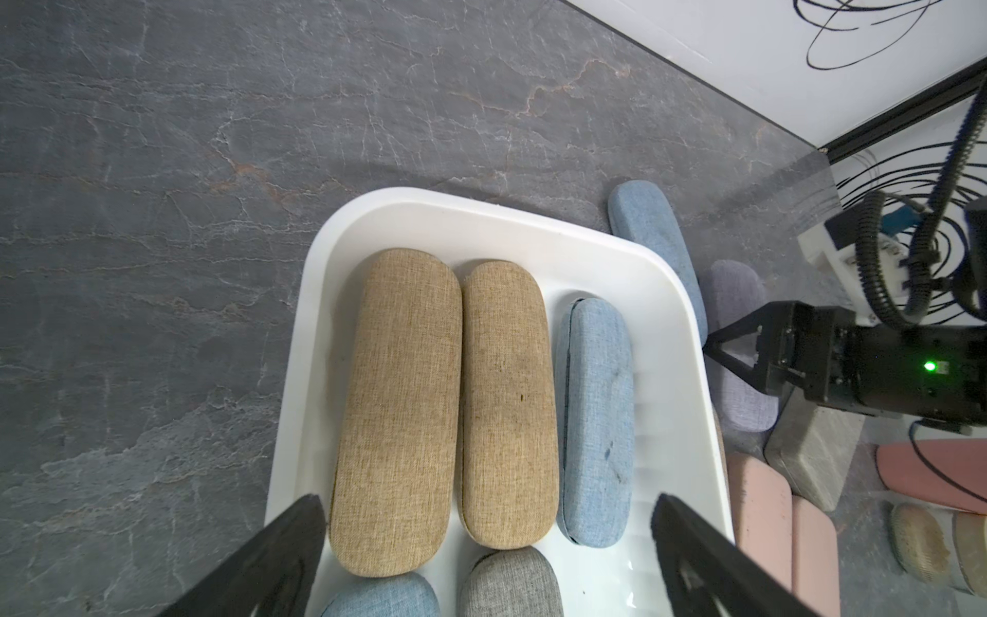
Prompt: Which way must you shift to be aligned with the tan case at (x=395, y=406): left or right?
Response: Left

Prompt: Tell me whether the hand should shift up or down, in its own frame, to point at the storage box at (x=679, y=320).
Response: Down

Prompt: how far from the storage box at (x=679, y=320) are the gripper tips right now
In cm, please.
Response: 20.5 cm

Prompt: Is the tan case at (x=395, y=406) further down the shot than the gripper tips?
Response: No

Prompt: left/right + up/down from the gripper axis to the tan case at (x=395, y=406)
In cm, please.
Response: 4.9 cm left, 3.3 cm down

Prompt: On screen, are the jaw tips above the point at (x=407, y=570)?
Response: Yes

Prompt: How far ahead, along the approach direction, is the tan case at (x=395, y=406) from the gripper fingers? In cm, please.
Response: 7.5 cm

